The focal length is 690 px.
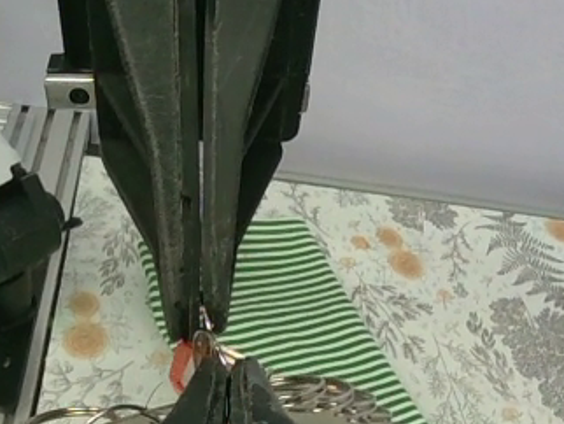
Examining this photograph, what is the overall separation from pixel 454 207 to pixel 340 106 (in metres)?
0.184

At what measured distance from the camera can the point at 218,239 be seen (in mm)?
153

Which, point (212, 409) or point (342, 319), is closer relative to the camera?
point (212, 409)

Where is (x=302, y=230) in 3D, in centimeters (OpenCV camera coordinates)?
(2.0, 2.0, 72.6)

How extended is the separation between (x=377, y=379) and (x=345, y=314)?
0.247 feet

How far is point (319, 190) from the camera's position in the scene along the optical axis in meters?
0.812

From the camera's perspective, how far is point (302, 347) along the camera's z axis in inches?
24.49

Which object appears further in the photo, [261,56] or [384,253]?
[384,253]

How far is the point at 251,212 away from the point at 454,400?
19.96 inches

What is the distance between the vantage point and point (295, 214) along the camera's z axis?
0.770 m

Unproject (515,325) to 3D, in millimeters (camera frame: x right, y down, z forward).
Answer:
(245, 119, 727)

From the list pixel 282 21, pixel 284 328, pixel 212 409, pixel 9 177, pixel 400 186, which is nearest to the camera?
pixel 212 409

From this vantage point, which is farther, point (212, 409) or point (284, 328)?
point (284, 328)

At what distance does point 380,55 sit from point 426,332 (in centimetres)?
31.2

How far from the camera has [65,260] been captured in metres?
0.642

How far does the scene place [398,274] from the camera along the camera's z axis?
74.0 centimetres

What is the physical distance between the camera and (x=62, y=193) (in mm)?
705

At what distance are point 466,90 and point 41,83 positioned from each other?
49.0 centimetres

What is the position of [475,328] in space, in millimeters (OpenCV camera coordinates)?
(198, 120, 708)

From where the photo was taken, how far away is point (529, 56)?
80.4 cm

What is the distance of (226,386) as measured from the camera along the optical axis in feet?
0.404

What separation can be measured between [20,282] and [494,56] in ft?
1.864

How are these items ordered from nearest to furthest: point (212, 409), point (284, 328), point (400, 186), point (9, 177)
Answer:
1. point (212, 409)
2. point (9, 177)
3. point (284, 328)
4. point (400, 186)
